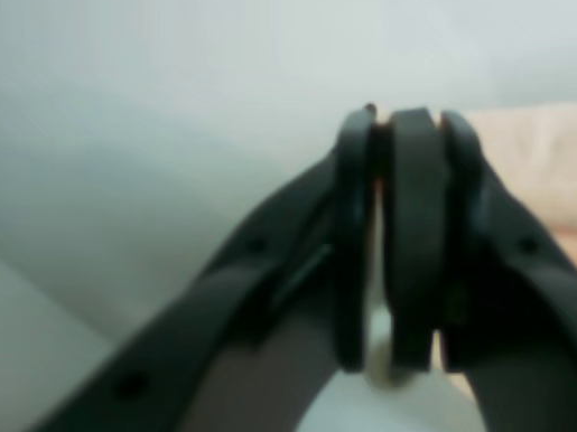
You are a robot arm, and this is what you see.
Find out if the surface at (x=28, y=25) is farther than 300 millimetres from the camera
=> Yes.
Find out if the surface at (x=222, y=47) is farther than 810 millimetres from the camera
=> No.
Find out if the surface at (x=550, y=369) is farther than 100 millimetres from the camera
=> No.
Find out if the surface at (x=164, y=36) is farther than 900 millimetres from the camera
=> No.
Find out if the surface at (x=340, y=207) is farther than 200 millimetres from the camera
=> No.
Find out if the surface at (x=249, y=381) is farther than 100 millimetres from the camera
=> No.
